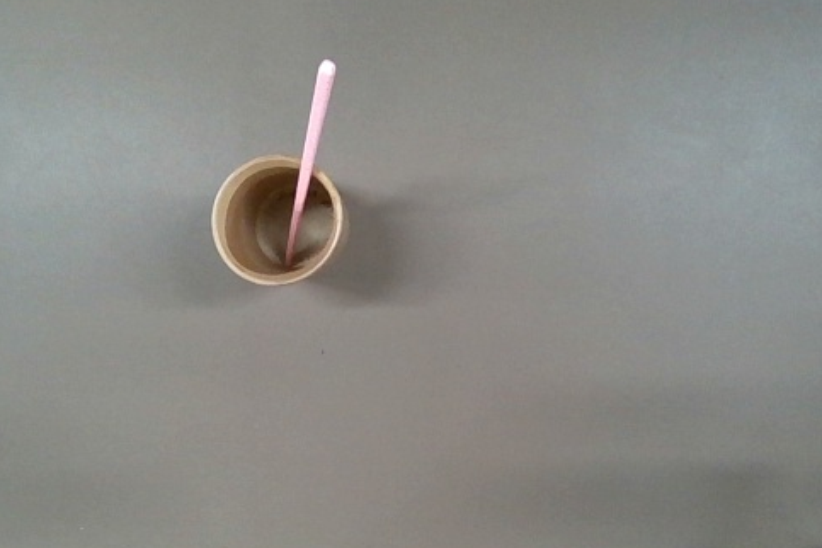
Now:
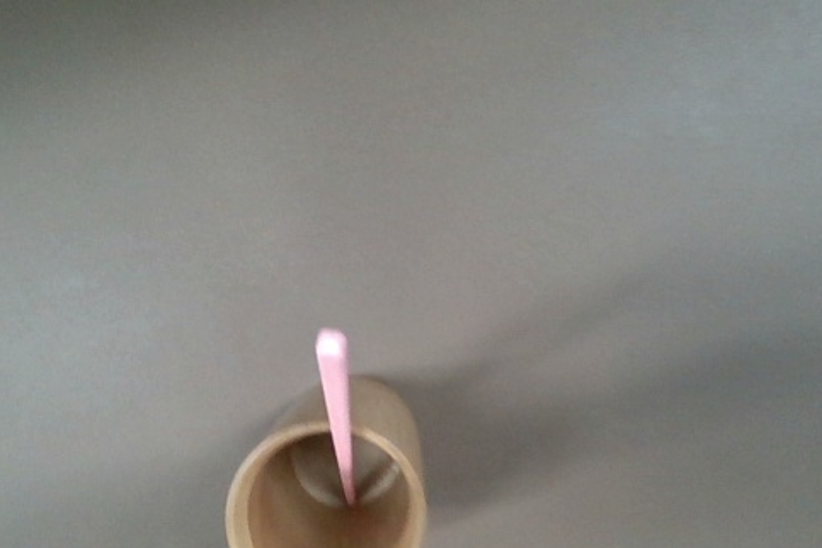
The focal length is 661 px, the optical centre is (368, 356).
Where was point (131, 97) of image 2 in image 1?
out of view
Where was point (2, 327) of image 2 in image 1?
[74, 55]
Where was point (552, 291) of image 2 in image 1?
[469, 167]
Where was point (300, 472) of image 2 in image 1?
[260, 225]
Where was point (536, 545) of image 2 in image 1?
[401, 341]
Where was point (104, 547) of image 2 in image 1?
[96, 244]
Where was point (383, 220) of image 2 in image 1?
[373, 76]
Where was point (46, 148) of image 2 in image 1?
out of view
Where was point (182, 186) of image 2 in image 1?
[242, 0]
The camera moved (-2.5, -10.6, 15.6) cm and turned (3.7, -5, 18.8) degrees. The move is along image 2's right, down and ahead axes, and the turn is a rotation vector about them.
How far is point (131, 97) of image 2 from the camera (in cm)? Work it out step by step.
In image 1: out of view, so can't triangulate
Depth by eye ~ 37.1 cm
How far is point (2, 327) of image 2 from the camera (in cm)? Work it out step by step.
In image 1: (74, 55)
Lens distortion: small
Without the rotation = (74, 55) rotated by (-3.7, 5, -18.8) degrees = (77, 209)
Shift in y = 209 - 327 = -118 px
Pixels from centre = 209 - 356 = -147 px
Depth = (focal length * move down - pixels from centre * move ahead) / shift = (661 * (-10.6) - (-147) * 15.6) / (-118) = (-7006.6 - (-2293.2)) / (-118) = -4713.4 / (-118) = 39.9 cm
